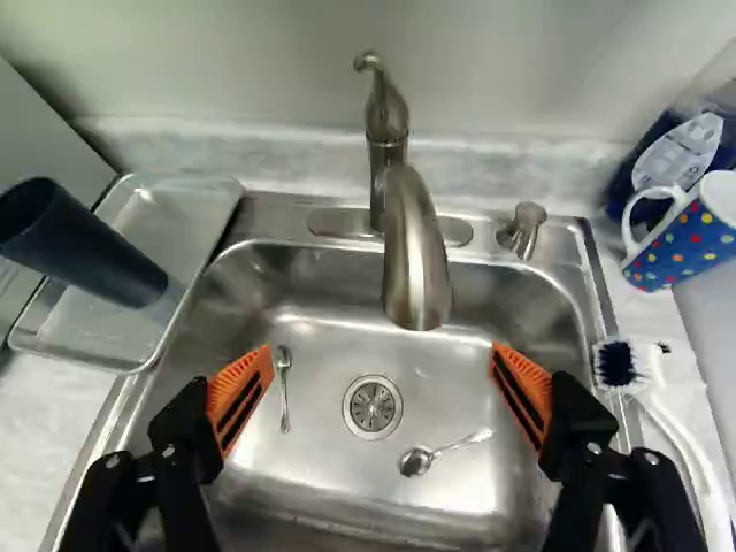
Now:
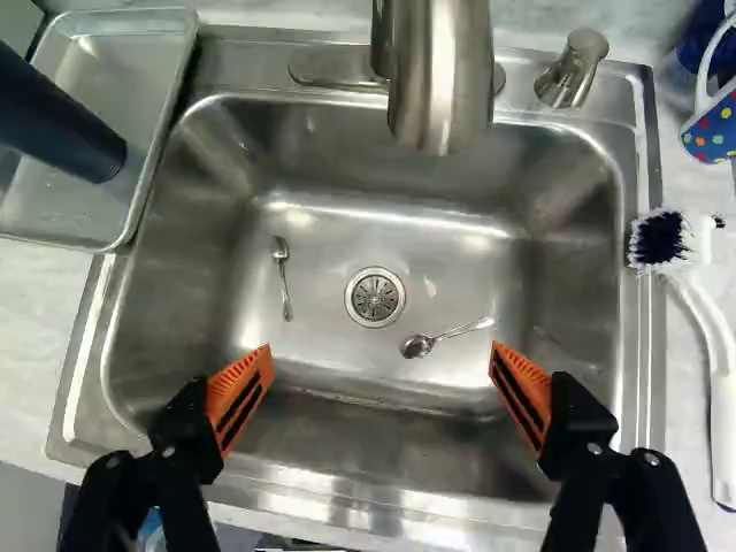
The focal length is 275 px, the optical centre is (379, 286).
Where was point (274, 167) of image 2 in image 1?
[285, 287]
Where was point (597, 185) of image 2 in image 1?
[560, 312]
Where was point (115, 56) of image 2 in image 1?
[171, 204]
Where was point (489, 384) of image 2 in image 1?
[493, 508]
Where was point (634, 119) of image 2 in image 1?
[579, 259]
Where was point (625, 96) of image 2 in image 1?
[569, 241]
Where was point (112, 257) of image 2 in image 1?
[134, 378]
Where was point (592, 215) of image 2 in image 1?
[561, 335]
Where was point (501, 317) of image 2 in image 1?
[497, 428]
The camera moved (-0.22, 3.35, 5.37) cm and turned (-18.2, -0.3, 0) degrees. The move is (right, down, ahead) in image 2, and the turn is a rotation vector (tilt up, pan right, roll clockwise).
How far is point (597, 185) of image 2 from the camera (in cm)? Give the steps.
In image 1: (560, 312)
Lens distortion: small
Without the rotation = (560, 312) rotated by (18.2, 0.3, 0) degrees = (566, 223)
Shift in y = 223 - 185 = 38 px
Pixels from centre = 223 - 286 = -63 px
Depth = (focal length × move down - pixels from centre × move ahead) / shift = (275 × 3.35 - (-63) × 5.37) / 38 = (921.25 - (-338.31)) / 38 = 1259.56 / 38 = 33.1 cm
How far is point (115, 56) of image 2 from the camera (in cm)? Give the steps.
In image 1: (171, 204)
Lens distortion: too large to triangulate
Estimated depth ≈ 35.7 cm
